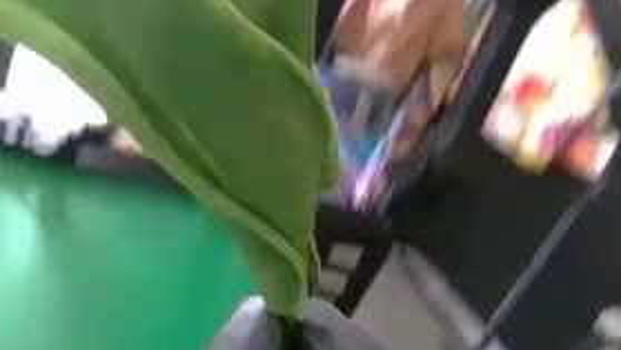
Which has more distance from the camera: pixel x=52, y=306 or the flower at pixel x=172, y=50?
pixel x=52, y=306
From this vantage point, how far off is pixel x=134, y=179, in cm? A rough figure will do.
~84 cm
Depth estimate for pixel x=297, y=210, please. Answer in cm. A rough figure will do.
~10 cm
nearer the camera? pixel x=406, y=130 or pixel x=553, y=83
pixel x=553, y=83
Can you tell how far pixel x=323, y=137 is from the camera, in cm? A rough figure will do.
~10 cm
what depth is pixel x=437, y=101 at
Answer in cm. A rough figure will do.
~311 cm
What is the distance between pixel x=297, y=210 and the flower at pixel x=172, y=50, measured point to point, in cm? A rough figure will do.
~3 cm
